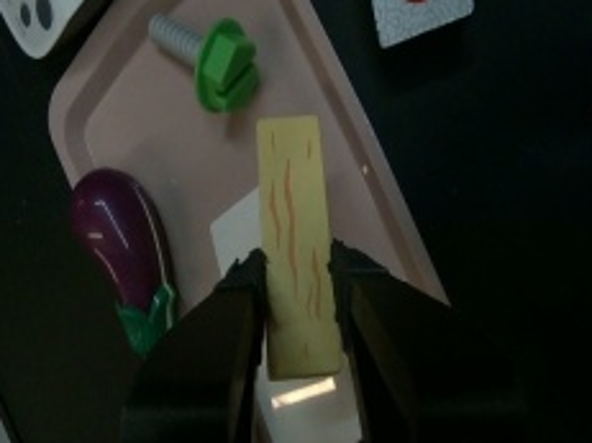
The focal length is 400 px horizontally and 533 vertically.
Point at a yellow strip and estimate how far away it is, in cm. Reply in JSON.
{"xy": [303, 334], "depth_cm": 12.9}
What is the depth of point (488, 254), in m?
0.178
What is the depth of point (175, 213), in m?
0.222
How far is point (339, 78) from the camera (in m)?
0.185
